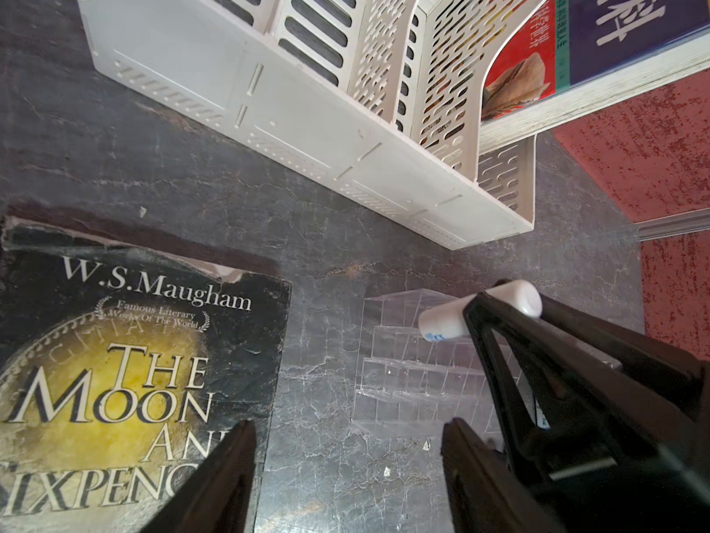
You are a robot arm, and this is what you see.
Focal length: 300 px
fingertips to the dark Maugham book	13.6 cm
